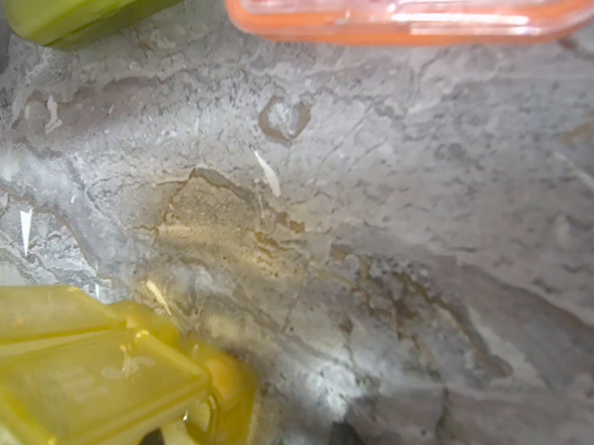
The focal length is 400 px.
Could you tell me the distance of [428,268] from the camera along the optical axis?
0.089m

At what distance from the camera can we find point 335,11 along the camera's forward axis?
0.246 feet

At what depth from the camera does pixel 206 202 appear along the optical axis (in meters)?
0.116

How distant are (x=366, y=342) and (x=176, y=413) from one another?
0.046m

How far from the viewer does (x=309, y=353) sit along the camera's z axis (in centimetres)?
10.3

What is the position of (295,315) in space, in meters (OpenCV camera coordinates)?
(-0.001, 0.022, 0.104)

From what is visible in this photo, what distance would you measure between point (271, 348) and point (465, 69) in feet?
0.249

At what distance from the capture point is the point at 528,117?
0.260 ft

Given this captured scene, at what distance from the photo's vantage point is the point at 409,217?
90 millimetres

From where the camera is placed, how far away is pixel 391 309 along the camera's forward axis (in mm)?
93

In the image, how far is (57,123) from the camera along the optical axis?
0.149m

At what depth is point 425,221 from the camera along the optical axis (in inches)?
3.49

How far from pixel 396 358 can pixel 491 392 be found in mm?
19

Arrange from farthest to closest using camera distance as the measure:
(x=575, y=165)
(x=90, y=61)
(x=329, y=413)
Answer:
(x=90, y=61) → (x=329, y=413) → (x=575, y=165)

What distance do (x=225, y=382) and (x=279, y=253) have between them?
1.41 inches

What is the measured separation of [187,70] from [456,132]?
7.6cm

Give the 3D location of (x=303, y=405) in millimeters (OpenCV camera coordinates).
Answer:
(1, 44, 104)

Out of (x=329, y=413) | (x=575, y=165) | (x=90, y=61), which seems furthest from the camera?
(x=90, y=61)

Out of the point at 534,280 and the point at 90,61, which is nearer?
the point at 534,280

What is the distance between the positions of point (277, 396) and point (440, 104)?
7.8cm

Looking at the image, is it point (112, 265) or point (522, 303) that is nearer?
point (522, 303)

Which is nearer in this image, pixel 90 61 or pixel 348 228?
pixel 348 228

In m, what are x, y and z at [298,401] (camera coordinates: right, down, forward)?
(0.000, 0.043, 0.105)
